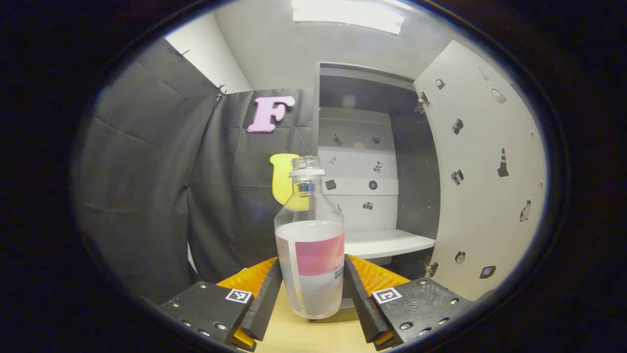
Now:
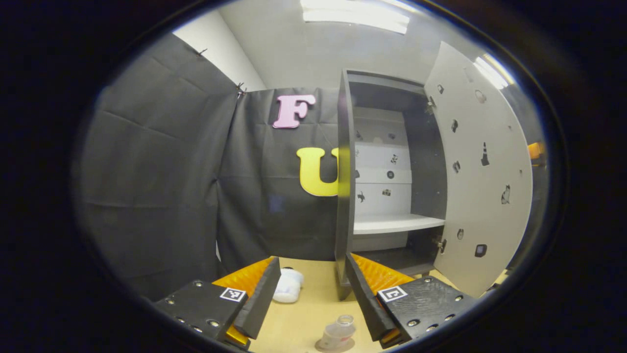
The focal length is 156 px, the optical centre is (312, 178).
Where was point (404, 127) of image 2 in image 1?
[391, 130]
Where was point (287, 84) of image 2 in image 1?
[270, 85]
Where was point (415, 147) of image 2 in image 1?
[403, 153]
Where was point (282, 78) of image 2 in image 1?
[268, 80]
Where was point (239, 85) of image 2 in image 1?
[219, 87]
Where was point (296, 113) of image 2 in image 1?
[272, 116]
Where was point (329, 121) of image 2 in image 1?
[308, 124]
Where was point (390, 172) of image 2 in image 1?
[372, 182]
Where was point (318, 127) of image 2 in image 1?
[295, 131]
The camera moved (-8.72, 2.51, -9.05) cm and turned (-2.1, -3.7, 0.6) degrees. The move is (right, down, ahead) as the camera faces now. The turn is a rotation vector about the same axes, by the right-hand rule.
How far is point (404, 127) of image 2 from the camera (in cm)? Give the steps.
Match in image 1: (391, 130)
Lens distortion: too large to triangulate
Depth by eye ≈ 72.9 cm
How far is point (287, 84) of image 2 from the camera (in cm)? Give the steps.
Match in image 1: (270, 85)
Lens distortion: too large to triangulate
Depth by eye ≈ 238.4 cm
